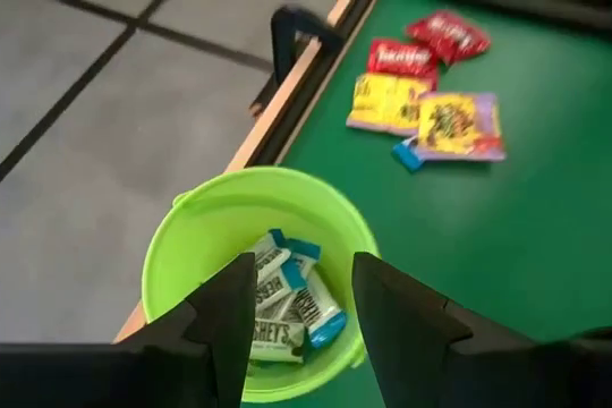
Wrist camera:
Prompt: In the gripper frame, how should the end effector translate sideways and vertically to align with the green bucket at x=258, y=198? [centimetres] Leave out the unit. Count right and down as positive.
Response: (-2.3, +3.4)

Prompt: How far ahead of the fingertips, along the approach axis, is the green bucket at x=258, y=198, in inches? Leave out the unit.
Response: 6.6

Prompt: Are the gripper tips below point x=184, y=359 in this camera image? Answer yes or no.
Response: no

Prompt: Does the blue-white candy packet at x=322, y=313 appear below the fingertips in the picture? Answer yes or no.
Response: yes

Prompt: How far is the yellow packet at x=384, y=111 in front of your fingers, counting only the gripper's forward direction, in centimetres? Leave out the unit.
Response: 31.3

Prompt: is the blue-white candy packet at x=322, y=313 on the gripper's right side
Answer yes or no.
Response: yes

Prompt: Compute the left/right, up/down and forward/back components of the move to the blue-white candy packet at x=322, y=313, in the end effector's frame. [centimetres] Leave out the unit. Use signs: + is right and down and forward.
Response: (+2.4, +11.1, +13.1)

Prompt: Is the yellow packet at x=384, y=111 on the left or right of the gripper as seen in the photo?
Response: right

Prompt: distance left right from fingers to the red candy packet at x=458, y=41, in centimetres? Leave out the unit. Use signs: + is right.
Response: +20.3

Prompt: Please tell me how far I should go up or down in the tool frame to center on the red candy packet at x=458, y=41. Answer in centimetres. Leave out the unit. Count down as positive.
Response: -9.2

